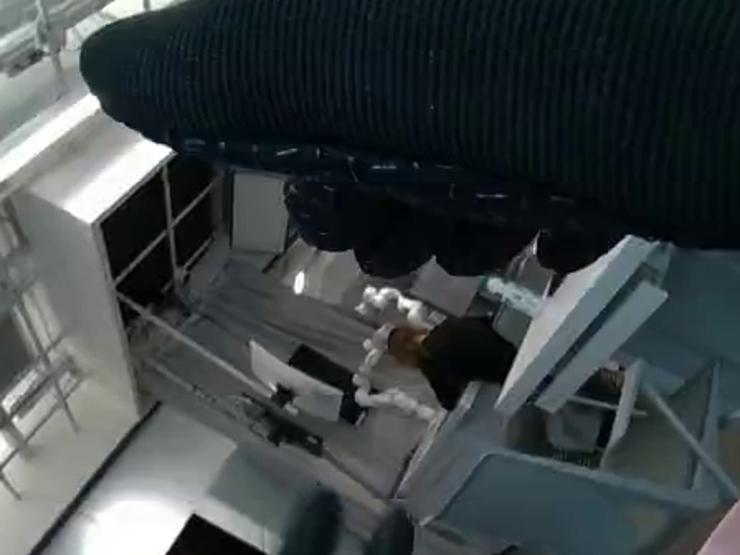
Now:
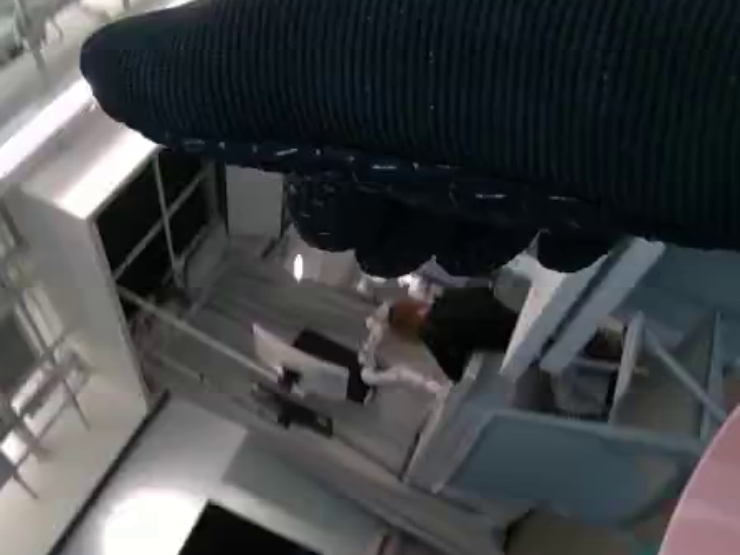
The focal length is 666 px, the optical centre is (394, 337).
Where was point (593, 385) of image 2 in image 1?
[587, 424]
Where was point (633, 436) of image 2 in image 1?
[626, 484]
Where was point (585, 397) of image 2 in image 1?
[578, 435]
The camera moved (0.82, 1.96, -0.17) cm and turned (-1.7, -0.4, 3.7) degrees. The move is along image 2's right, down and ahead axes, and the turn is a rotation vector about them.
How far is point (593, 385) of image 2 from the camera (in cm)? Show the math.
Match in image 1: (587, 424)
Lens distortion: small
With the camera's turn undone = (587, 424) rotated by (1.7, 0.4, -3.7) degrees = (596, 391)
Disparity in y = 391 - 385 = 6 px, too small to triangulate
Depth ~ 293.1 cm
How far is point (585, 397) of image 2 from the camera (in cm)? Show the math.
Match in image 1: (578, 435)
Lens distortion: small
With the camera's turn undone = (578, 435) rotated by (1.7, 0.4, -3.7) degrees = (588, 403)
Disparity in y = 403 - 397 = 6 px, too small to triangulate
Depth ~ 292.9 cm
